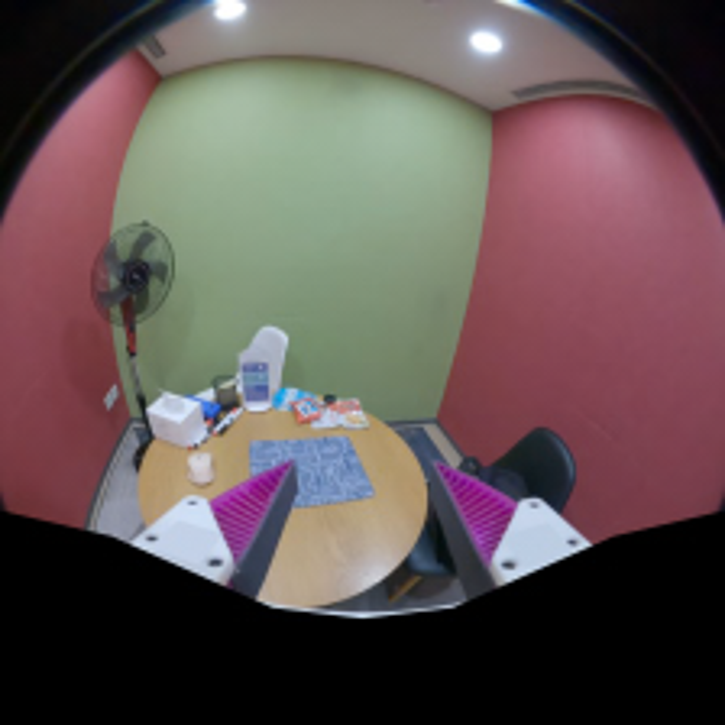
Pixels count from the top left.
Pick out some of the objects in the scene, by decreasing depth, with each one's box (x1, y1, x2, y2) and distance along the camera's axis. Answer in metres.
- white chair: [249, 327, 288, 395], 1.366 m
- white blue package: [272, 388, 317, 411], 1.020 m
- red snack packet: [333, 398, 369, 427], 0.978 m
- red snack packet: [291, 398, 324, 424], 0.906 m
- black chair: [388, 427, 576, 602], 0.851 m
- blue patterned placemat: [249, 437, 375, 508], 0.712 m
- white box: [146, 395, 207, 447], 0.637 m

